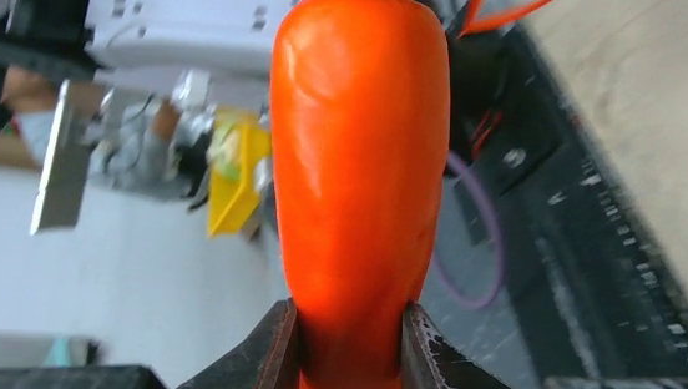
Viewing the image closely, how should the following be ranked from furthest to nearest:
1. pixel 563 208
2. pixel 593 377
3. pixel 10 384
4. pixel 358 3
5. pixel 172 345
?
pixel 172 345
pixel 563 208
pixel 593 377
pixel 358 3
pixel 10 384

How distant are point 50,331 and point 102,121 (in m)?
1.261

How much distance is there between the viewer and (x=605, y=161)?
1.191 ft

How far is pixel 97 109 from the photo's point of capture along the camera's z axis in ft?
3.789

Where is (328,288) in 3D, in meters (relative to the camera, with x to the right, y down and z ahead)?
(-0.003, 0.021, 0.121)

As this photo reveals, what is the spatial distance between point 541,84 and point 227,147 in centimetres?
86.9

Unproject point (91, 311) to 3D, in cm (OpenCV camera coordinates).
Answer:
(-99.0, 45.6, 215.9)

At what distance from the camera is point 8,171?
230.1cm

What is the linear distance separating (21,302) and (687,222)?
2311 mm

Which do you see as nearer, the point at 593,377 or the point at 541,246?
the point at 593,377

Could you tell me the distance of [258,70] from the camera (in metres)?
0.426

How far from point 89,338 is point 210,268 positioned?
0.539m

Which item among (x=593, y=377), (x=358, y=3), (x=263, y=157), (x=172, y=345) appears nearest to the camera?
(x=358, y=3)

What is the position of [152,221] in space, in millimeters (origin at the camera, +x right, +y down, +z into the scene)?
(-842, 116, 2411)

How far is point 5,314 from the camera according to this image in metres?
2.045

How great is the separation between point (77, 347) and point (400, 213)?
2.276 metres

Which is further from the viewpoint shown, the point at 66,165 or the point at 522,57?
the point at 66,165

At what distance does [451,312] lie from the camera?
47.8 cm

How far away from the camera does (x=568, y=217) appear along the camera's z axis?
1.245 feet

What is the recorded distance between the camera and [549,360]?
37.2cm

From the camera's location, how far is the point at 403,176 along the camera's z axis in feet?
0.370

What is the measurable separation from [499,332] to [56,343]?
207.6 cm

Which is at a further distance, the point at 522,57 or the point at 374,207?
the point at 522,57
